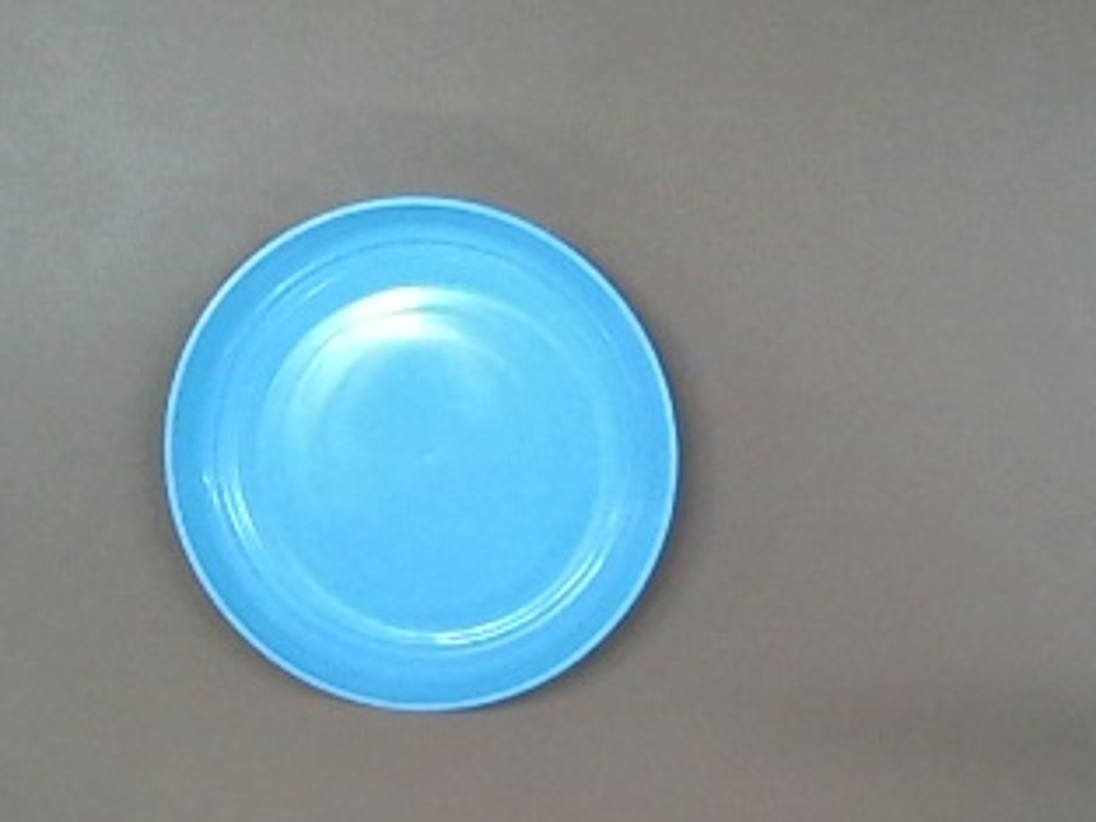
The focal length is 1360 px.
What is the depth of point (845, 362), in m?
0.543
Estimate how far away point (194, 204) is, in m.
0.532
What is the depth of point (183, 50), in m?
0.523
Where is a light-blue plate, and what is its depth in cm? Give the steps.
Position in the image: (421, 411)
Opposite edges: (166, 454), (677, 454)
Size in pixels = 677 − 166 = 511 px
Physical size ≈ 20.0 cm
Depth = focal length × physical size / size in pixels = 1360 × 20.0 / 511 = 53.2 cm
